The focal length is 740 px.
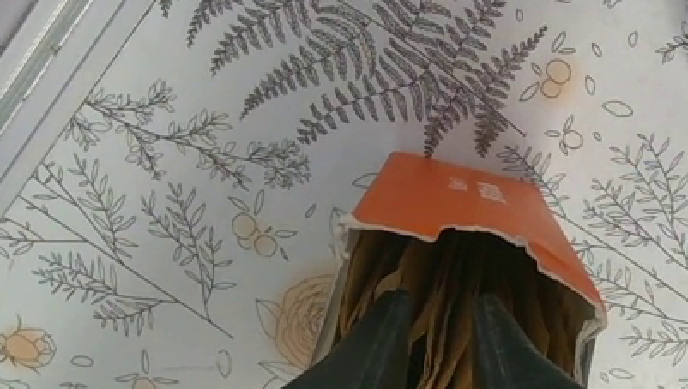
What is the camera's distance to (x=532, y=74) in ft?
0.82

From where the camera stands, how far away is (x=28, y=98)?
331 mm

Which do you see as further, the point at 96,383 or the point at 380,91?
the point at 96,383

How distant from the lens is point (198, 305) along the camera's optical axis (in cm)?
28.5

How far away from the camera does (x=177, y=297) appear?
285mm

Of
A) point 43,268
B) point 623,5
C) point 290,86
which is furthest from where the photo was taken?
point 43,268

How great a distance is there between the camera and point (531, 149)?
255 millimetres

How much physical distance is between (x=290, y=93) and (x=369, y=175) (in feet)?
0.13

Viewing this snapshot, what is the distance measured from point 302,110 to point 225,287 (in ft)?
0.24

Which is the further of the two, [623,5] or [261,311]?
[261,311]

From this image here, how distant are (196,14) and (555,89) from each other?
12.7cm

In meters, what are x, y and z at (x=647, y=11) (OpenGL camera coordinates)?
(0.103, 0.062, -0.240)

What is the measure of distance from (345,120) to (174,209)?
71 millimetres

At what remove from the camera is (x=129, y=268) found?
0.29 metres

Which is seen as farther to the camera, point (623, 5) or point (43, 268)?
point (43, 268)

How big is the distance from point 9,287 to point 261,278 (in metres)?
0.10

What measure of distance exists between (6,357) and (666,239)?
253 mm

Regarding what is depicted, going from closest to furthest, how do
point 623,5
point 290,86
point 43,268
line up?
1. point 623,5
2. point 290,86
3. point 43,268

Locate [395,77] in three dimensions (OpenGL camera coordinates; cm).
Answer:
(1.9, 4.0, -25.8)

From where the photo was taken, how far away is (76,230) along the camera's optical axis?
0.941 ft

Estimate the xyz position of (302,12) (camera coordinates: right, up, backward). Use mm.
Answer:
(-13, 62, -259)

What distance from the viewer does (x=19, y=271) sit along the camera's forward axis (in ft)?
0.96

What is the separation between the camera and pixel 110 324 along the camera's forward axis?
29.2 cm
